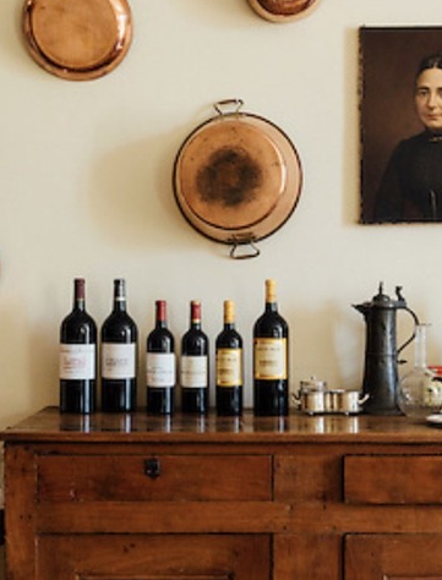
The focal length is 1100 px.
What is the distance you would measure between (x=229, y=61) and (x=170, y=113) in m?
0.22

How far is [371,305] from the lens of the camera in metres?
2.87

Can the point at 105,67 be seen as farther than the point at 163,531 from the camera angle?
Yes

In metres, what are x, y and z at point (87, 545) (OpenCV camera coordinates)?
(-0.30, 0.58, 2.51)

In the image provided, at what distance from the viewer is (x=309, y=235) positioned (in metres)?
3.05

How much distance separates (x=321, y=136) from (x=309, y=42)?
26cm

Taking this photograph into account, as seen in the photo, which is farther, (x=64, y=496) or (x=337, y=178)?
(x=337, y=178)

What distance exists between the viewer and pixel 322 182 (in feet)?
10.0

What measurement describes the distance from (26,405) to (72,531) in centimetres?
66

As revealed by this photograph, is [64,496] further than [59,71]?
No

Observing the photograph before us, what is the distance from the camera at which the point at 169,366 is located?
2.90 m

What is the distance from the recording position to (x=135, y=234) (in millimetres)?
3087

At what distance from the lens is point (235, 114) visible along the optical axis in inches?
120

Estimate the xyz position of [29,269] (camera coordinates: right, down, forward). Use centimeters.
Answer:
(-53, -6, 311)

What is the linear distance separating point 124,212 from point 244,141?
392 millimetres

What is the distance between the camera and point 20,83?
10.2 ft

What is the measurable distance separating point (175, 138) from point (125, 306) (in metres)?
0.49

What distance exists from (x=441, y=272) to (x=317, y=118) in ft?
1.80

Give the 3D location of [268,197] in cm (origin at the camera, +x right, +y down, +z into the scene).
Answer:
(13, -25, 298)

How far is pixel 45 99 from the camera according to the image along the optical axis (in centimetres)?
311

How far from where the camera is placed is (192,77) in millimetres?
3081
